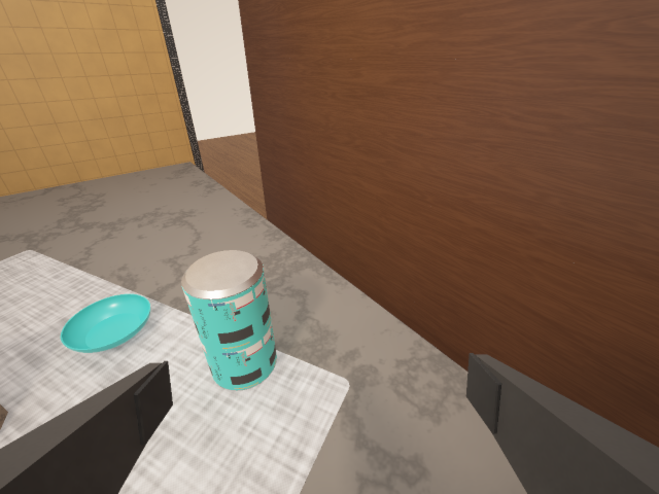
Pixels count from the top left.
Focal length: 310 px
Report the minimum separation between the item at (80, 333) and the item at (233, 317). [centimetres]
9.1 centimeters
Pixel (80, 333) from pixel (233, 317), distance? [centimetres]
23.2 centimeters
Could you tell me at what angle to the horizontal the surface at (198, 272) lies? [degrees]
0 degrees
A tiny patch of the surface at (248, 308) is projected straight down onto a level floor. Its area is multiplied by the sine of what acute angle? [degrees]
0 degrees
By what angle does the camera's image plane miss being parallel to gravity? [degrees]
32 degrees
